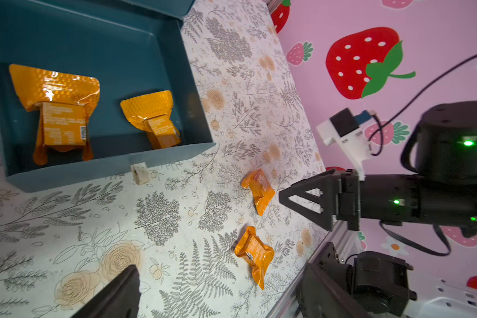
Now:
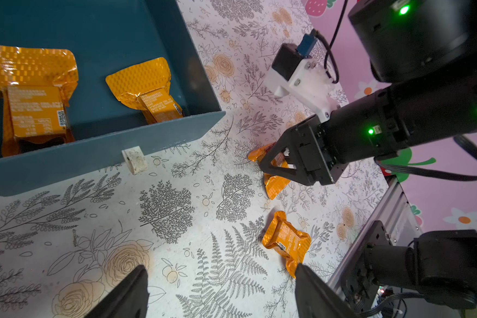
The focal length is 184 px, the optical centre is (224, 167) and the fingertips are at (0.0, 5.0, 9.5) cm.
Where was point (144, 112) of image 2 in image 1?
[148, 133]
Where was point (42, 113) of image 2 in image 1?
[68, 127]
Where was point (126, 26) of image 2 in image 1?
[139, 59]
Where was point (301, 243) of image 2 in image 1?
[266, 255]
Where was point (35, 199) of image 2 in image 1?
[50, 197]
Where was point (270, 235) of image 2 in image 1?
[241, 246]
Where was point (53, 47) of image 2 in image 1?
[83, 73]
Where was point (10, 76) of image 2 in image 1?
[44, 93]
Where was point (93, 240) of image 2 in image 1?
[95, 237]
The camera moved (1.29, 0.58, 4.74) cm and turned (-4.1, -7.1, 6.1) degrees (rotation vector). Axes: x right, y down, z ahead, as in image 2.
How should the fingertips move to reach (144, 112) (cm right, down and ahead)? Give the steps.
In image 1: (148, 133)
Lens distortion: small
Corrected for the turn = (148, 133) rotated by (4.1, 7.1, -6.1) degrees = (169, 128)
Disparity in x = 169 - 144 = 25 px
Pixels from centre = 169 - 224 = -55 px
Depth = (focal length · move right - pixels from centre · move ahead) / disparity = (184 · 1.29 - (-55) · 4.74) / 25 = (237.36 - (-260.7)) / 25 = 498.06 / 25 = 19.9 cm
Right of the camera ≈ -8.7 cm
Down from the camera ≈ -5.6 cm
From the fingertips = (right, down, depth) - fingertips = (-8.7, -5.6, 19.9) - (0.0, 5.0, 9.5) = (-8.7, -10.6, 10.4) cm
Between the fingers? no
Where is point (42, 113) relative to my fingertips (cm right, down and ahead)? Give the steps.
In image 1: (68, 127)
Lens distortion: small
Corrected for the turn = (68, 127) rotated by (4.1, 7.1, -6.1) degrees = (98, 132)
Disparity in x = 98 - 42 = 56 px
Pixels from centre = 98 - 224 = -126 px
Depth = (focal length · move right - pixels from centre · move ahead) / disparity = (184 · 1.29 - (-126) · 4.74) / 56 = (237.36 - (-597.24)) / 56 = 834.6 / 56 = 14.9 cm
Right of the camera ≈ -14.8 cm
Down from the camera ≈ -4.2 cm
From the fingertips = (right, down, depth) - fingertips = (-14.8, -4.2, 14.9) - (0.0, 5.0, 9.5) = (-14.8, -9.2, 5.4) cm
Between the fingers? no
